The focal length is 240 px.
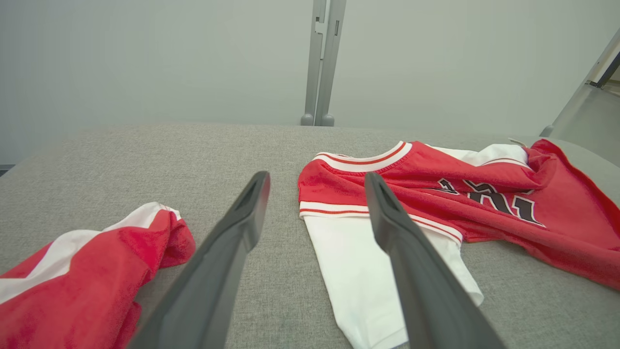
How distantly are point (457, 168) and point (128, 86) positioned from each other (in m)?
0.780

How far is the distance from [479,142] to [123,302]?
1.754 feet

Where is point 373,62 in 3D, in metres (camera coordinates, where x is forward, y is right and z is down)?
(0.674, 0.186, -0.302)

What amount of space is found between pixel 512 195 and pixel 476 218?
87mm

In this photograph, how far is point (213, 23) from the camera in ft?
1.859

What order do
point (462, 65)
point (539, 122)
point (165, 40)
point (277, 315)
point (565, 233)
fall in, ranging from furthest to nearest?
point (539, 122), point (462, 65), point (165, 40), point (565, 233), point (277, 315)

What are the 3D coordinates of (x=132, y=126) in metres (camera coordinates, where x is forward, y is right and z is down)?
(0.381, -0.291, -0.068)

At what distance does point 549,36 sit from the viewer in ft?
2.263

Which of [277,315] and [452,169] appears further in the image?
[452,169]

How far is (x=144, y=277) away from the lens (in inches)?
5.85

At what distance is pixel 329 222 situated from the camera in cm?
23.5

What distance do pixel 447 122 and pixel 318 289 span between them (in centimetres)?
85.3

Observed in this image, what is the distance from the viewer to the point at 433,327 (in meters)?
0.050

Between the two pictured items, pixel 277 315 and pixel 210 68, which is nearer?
pixel 277 315

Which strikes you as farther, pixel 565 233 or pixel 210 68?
pixel 210 68

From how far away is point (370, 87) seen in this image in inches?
28.40

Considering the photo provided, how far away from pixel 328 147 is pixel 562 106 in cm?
110.6

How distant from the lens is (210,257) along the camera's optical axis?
0.218ft

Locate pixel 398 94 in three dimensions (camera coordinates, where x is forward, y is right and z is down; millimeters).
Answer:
(748, 285, -231)

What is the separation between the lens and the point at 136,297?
17.3cm

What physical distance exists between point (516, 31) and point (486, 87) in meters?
0.172

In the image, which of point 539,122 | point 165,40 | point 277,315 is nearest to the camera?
point 277,315

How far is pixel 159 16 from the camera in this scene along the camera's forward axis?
0.541m
